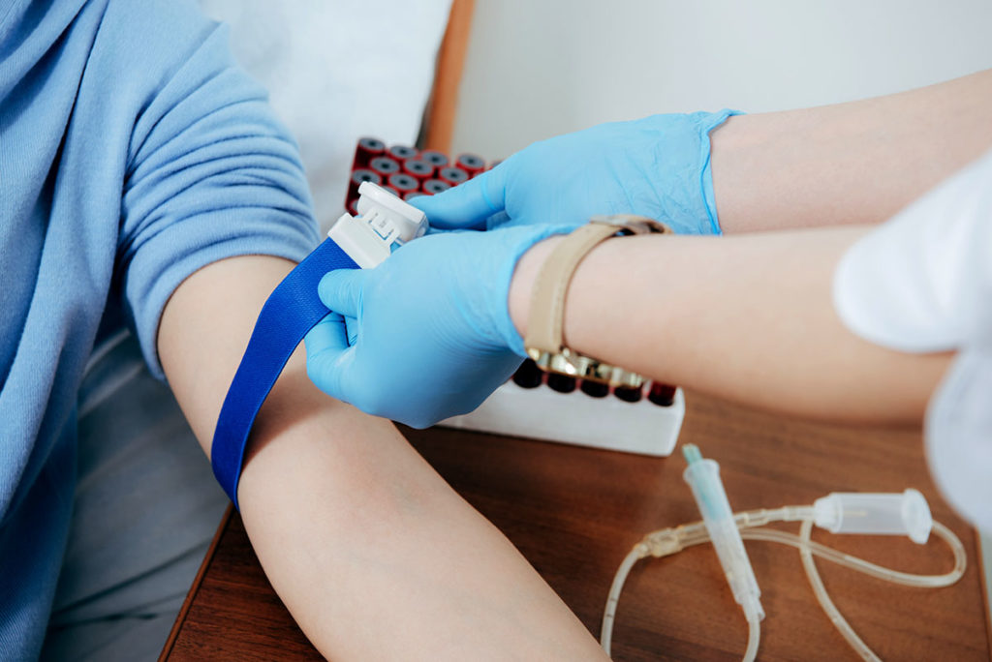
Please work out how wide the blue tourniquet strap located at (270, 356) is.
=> 2.0 centimetres
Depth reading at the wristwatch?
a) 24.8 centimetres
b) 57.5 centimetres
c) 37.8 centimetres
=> c)
